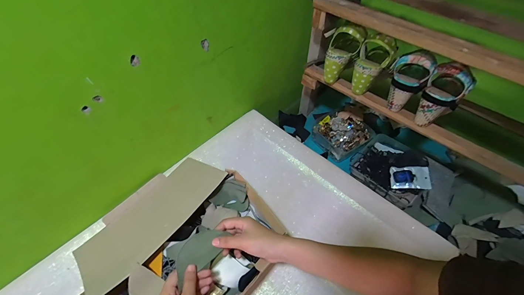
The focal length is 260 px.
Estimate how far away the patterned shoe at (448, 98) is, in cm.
58.3
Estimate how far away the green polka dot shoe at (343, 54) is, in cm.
68.3
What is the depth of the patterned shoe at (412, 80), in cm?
60.5
